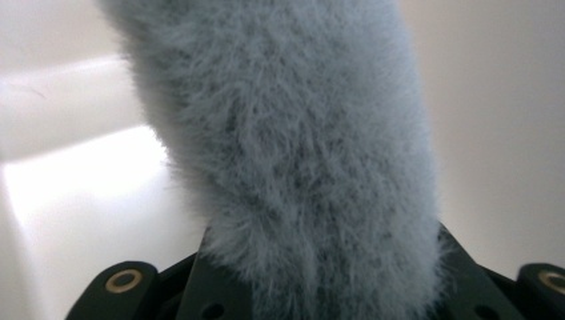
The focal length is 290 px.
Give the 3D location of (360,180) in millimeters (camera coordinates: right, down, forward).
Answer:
(17, 5, 62)

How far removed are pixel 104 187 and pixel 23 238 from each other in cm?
4.2

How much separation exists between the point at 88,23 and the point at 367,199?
198 mm

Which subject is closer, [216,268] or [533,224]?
[216,268]

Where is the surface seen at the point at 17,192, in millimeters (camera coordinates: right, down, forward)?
(-133, 17, 145)

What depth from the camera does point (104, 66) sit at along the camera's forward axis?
6.72 inches

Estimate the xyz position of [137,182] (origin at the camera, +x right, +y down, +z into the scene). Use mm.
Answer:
(-79, 13, 159)

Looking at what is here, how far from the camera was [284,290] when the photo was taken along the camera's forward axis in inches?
2.48

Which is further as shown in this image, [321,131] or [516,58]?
[516,58]

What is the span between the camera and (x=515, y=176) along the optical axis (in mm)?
219

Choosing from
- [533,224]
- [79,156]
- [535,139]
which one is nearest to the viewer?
[79,156]

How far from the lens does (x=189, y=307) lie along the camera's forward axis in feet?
0.184

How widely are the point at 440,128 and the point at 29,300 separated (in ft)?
0.873

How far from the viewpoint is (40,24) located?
0.167 metres

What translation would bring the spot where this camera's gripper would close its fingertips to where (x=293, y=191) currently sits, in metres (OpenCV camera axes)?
(-0.008, 0.000, -0.050)

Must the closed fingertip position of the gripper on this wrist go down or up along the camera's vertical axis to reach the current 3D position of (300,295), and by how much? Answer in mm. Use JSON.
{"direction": "down", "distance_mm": 23}

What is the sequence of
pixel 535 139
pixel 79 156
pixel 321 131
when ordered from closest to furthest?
pixel 321 131 → pixel 79 156 → pixel 535 139

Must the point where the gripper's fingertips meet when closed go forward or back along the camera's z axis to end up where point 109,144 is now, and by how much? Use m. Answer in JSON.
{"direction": "forward", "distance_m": 0.049}

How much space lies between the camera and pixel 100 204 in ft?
0.500

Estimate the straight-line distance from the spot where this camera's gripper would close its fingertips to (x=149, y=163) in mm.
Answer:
99

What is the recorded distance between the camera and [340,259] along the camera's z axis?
62 millimetres

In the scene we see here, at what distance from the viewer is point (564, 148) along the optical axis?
23.8 centimetres

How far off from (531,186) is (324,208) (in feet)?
0.796

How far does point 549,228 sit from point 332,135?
0.250 meters

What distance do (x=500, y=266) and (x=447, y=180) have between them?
2.66 inches

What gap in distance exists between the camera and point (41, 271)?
0.139 meters

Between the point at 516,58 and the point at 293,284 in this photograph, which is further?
the point at 516,58
